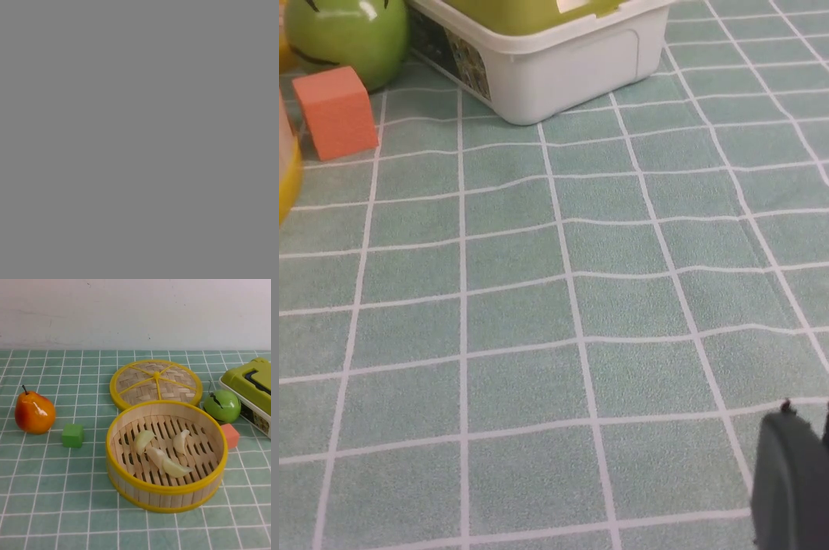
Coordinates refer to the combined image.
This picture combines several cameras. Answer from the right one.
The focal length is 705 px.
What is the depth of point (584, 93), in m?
0.418
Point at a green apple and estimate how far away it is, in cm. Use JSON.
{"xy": [348, 36], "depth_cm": 40.3}
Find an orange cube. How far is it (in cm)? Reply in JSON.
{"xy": [335, 110], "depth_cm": 38.1}
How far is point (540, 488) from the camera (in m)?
0.240
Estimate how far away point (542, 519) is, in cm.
23.2
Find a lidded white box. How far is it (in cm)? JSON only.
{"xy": [559, 65], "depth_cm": 39.0}
